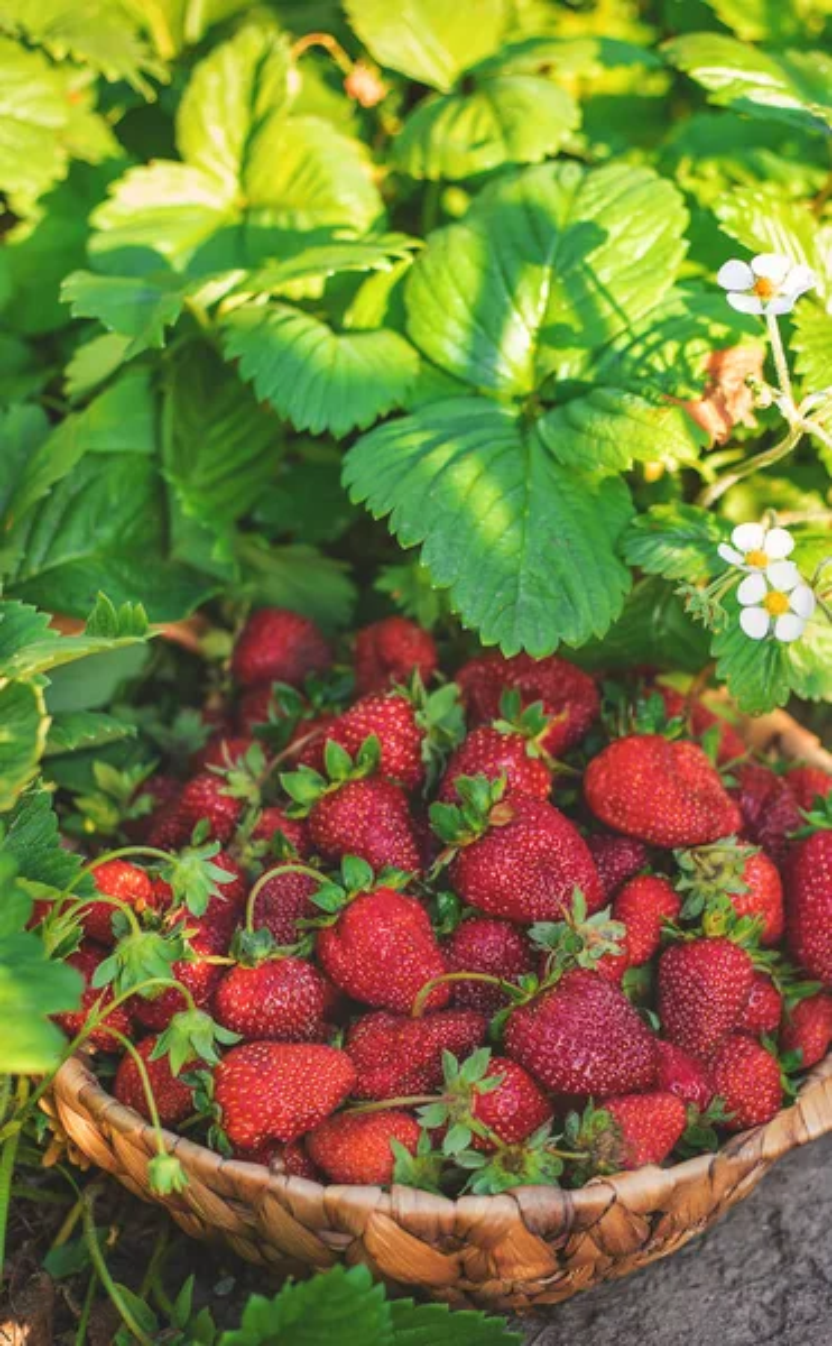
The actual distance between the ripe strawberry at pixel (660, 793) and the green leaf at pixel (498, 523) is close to 78 millimetres.
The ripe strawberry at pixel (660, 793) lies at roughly 520 millimetres from the camera.
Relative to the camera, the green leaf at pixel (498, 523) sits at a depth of 545 millimetres.
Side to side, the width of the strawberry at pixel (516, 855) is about 28 millimetres.
